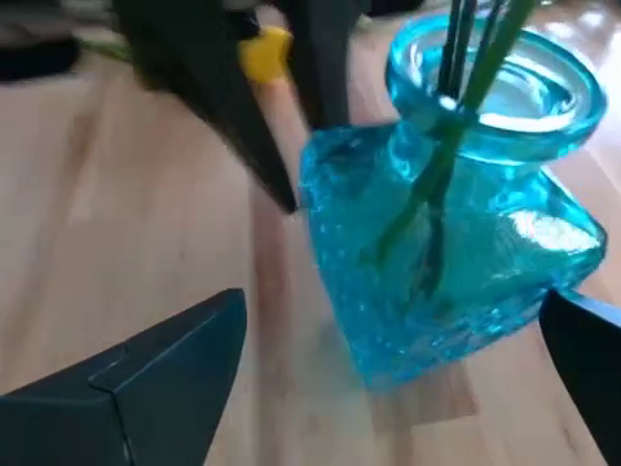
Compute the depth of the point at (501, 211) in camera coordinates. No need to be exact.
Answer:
10 centimeters
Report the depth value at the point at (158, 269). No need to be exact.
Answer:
20 centimeters
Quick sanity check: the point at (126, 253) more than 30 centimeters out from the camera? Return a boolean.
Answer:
false
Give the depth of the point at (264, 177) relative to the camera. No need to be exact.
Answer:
14 centimeters
